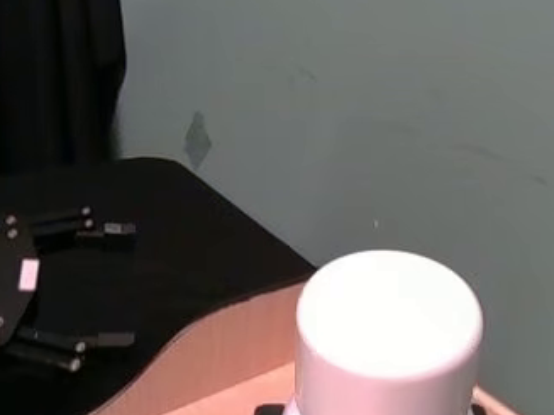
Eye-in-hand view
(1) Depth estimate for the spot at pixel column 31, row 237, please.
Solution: 15.3 inches.
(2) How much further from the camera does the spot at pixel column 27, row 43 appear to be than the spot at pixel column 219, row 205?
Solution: 6.5 inches.
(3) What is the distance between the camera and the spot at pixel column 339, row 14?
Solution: 22.8 inches.
